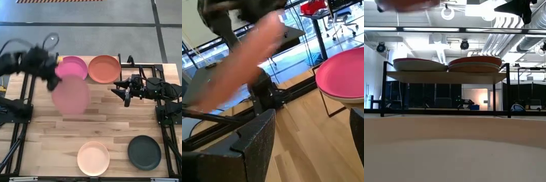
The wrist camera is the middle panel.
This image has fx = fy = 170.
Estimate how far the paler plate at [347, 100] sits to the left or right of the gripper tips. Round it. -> right: 9 centimeters
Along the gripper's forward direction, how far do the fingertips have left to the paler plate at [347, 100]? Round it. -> 21 centimeters
